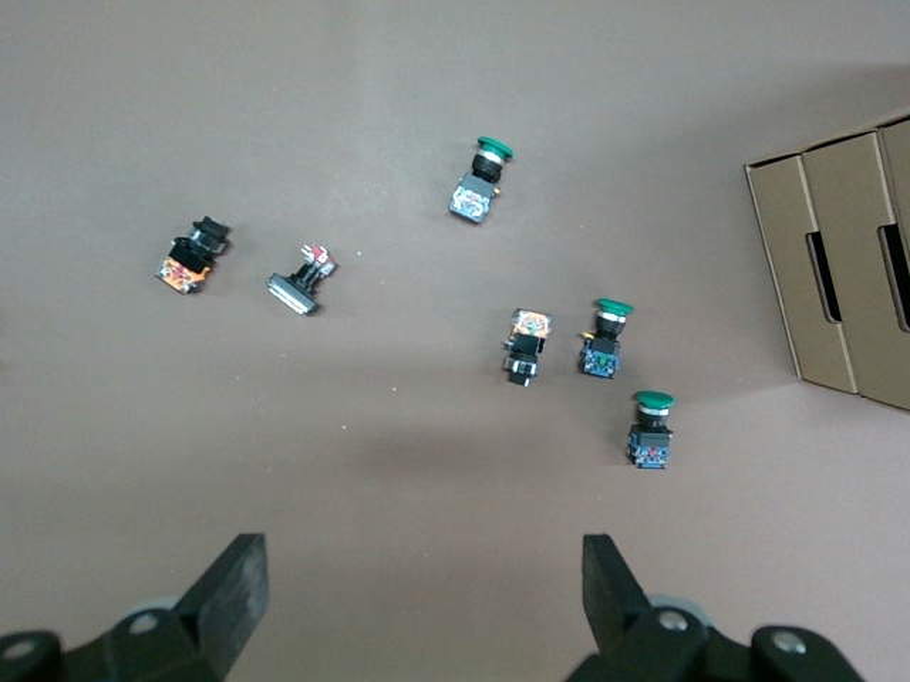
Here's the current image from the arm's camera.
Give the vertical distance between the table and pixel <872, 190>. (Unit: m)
0.150 meters.

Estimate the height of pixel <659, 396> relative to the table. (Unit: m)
0.017 meters.

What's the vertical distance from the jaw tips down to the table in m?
0.411 meters.

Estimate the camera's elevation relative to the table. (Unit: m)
0.566 meters.

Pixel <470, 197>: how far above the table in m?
0.025 meters.

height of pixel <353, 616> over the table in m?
0.000 meters.

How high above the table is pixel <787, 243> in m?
0.036 meters.

